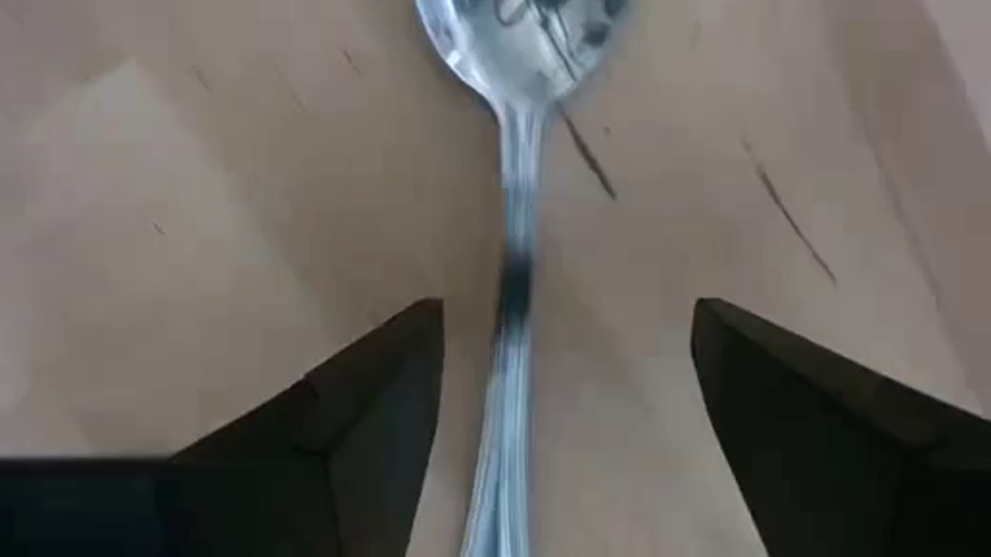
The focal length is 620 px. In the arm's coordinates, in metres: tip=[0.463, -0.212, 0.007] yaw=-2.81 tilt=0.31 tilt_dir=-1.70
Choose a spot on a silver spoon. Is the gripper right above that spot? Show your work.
Silver spoon: pixel (521, 41)
Going straight down, the gripper lands at: (565, 316)
Gap right in the picture ≈ -0.009 m
Gap up in the picture ≈ 0.048 m
Picture right, in the arm's axes = (cos(yaw), sin(yaw)) = (cos(-2.81), sin(-2.81)) = (-0.946, -0.326)
Picture up, in the arm's axes = (-sin(yaw), cos(yaw)) = (0.326, -0.946)
Move = gap right × picture right + gap up × picture up = -0.009 × (-0.946, -0.326) + 0.048 × (0.326, -0.946) = (0.024, -0.042) m
New position = tip + move = (0.463, -0.212) + (0.024, -0.042) = (0.487, -0.254) m
Distance to move = √(0.024² + (-0.042)²) = 0.048 m
Lined up (within 0.02 m)? 0.048 ≥ 0.02, so no
